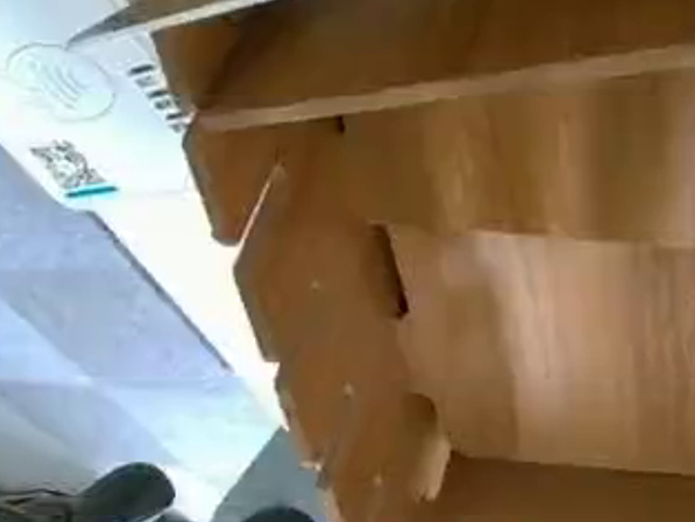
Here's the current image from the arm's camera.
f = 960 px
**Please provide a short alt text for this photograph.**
A close view of brown panels with slots and angled edges, beside a white surface bearing printed markings.

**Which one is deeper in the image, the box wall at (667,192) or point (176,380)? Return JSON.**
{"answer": "point (176,380)"}

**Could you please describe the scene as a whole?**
Brown panels with slots and angled edges fill most of the view, resembling an open carton or a similar folded structure. To the left is a white surface with printed markings, next to a pale bluish-grey area. Dark rounded objects are partly visible along the bottom edge.

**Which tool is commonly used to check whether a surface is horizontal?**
A spirit level

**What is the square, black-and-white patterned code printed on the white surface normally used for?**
Being scanned to retrieve information

